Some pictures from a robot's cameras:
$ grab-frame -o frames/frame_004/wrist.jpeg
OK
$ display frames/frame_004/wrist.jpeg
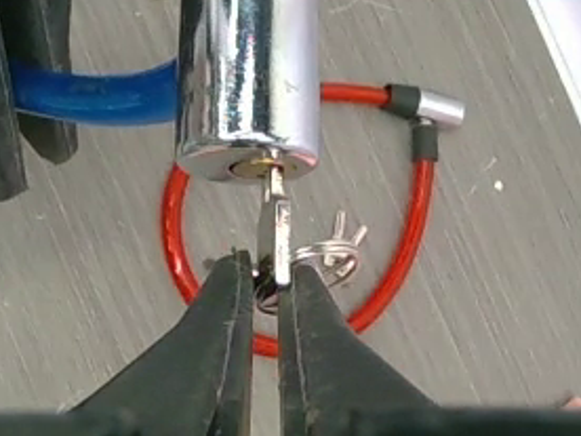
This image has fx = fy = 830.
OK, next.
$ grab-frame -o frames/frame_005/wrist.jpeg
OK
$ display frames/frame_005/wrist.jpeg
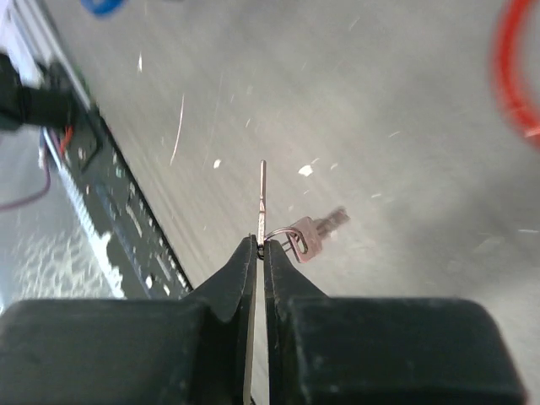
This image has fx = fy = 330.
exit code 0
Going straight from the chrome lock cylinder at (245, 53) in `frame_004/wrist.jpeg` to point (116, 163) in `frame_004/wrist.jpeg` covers 381 millimetres.
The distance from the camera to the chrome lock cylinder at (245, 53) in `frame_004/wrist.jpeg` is 139 millimetres.
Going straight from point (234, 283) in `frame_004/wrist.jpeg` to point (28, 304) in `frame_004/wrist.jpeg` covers 370 millimetres.
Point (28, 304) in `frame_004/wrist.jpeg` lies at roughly 471 millimetres from the camera.
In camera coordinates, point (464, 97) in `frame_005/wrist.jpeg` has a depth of 237 millimetres.
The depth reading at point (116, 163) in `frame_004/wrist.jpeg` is 506 millimetres.
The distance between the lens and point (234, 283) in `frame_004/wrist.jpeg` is 130 millimetres.
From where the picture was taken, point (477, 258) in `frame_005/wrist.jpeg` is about 235 millimetres away.
